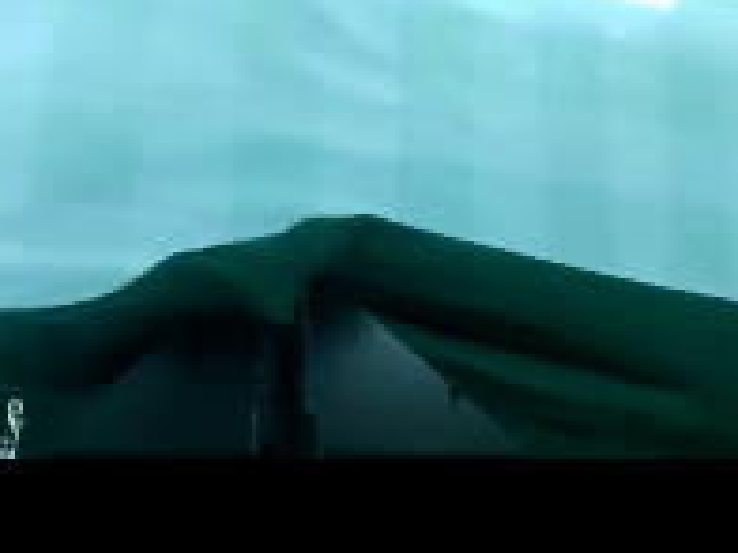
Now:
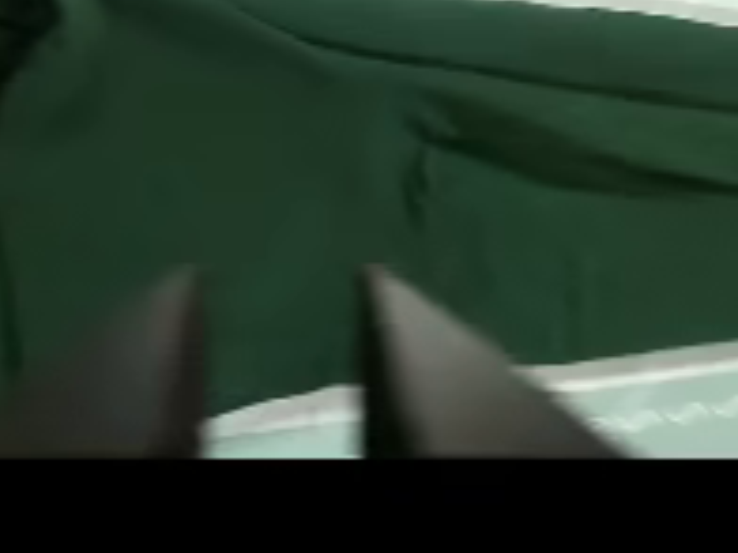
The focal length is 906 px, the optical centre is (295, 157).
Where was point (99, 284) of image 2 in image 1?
out of view
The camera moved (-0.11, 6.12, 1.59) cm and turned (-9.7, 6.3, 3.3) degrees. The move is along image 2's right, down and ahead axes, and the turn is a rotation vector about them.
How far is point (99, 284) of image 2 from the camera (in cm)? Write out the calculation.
Match in image 1: out of view, so can't triangulate
Depth ≈ 31.6 cm
